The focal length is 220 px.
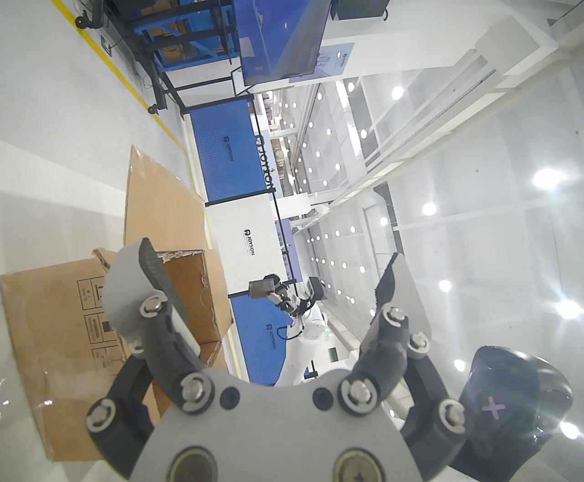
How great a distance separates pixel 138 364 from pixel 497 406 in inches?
24.38

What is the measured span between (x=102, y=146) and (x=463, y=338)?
5628mm

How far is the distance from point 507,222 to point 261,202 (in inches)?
148.05

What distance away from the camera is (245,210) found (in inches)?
127.60

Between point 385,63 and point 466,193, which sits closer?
point 385,63

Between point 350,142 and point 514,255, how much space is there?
3740 millimetres

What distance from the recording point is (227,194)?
10.641ft

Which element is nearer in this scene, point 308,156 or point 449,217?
point 449,217

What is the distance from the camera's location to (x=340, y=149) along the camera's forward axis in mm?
5444

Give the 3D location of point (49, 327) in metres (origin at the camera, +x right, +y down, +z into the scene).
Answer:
(-0.247, 0.089, 0.216)

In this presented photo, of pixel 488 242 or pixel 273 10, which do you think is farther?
pixel 488 242

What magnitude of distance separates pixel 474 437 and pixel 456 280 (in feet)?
14.643

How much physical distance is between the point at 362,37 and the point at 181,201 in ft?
11.185

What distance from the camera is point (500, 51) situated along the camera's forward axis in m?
2.275

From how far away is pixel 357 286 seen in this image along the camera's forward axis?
619.0cm

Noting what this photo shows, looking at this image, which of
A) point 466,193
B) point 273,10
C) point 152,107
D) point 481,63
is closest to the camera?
point 273,10

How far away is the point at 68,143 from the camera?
106.3cm

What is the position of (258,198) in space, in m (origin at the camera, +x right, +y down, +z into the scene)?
(-0.314, -0.693, 3.243)

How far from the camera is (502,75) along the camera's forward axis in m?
2.450

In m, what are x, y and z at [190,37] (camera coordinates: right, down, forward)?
(-0.849, -1.999, 1.966)

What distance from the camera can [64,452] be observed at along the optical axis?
0.194 meters

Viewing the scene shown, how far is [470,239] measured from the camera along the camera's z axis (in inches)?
140.85

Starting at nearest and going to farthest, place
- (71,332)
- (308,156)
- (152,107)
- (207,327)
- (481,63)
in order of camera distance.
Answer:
(71,332)
(207,327)
(152,107)
(481,63)
(308,156)
